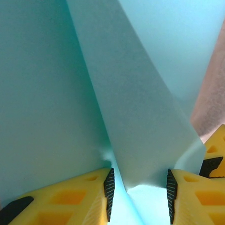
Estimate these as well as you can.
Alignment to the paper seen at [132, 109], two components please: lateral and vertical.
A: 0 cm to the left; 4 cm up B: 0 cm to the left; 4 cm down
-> A
